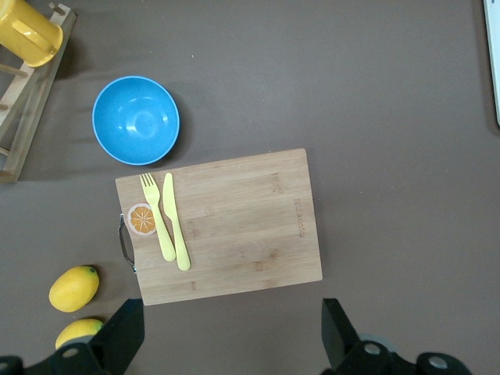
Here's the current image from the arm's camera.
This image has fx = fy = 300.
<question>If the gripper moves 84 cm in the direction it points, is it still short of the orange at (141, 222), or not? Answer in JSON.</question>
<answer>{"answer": false}</answer>
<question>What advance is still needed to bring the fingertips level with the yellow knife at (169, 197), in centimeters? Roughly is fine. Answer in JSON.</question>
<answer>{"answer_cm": 35}</answer>
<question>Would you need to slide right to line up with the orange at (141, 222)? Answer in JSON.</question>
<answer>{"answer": false}</answer>
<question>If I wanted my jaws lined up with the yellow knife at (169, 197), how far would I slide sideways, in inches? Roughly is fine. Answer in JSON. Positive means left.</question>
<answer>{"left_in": 5}</answer>
